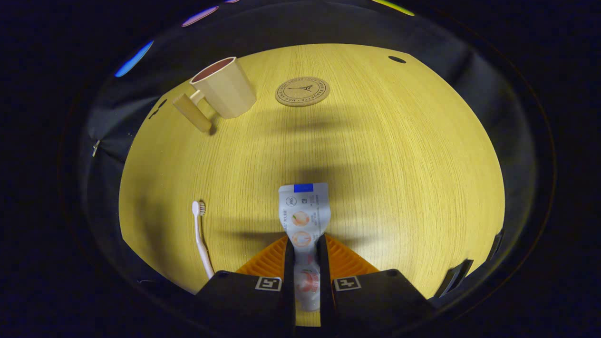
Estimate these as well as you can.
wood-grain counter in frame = True
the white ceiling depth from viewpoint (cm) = Can't see any white ceiling
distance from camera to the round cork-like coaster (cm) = 22.5
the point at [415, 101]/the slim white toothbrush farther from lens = point at [415, 101]
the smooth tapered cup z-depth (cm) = 17.5
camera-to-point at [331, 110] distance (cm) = 20.0
